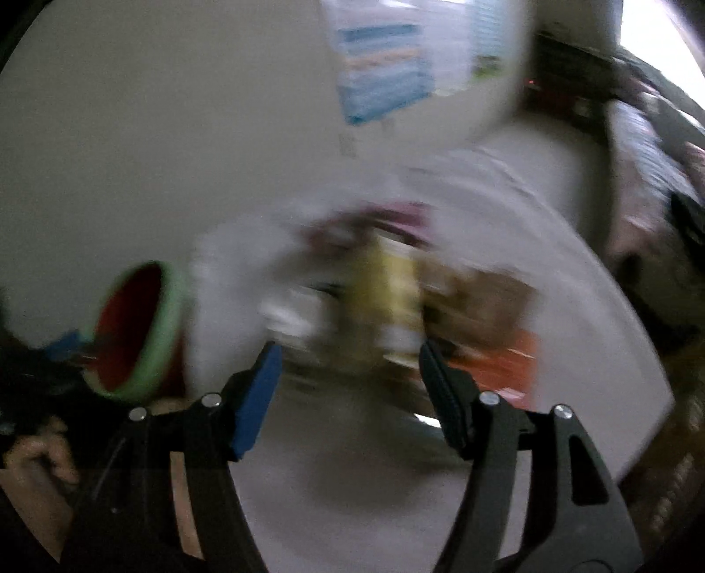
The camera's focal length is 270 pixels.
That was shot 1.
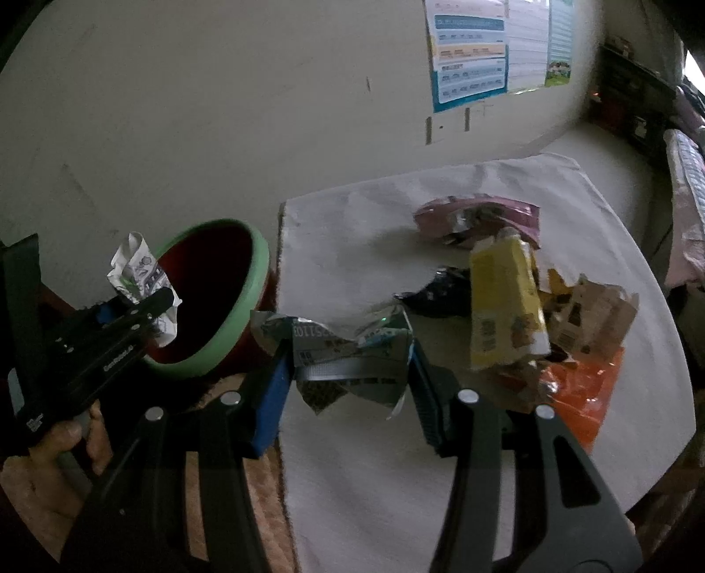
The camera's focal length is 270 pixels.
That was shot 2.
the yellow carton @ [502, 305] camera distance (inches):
7.5
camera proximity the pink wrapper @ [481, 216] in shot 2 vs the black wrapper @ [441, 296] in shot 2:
black wrapper
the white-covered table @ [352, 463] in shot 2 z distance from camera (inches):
7.7
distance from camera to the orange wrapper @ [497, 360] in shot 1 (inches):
7.3
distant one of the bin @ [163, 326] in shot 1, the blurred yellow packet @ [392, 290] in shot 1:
bin
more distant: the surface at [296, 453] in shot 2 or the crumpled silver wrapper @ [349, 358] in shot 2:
surface at [296, 453] in shot 2
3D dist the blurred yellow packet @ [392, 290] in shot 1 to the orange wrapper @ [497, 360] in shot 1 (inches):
4.1
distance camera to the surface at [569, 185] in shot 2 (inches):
12.5
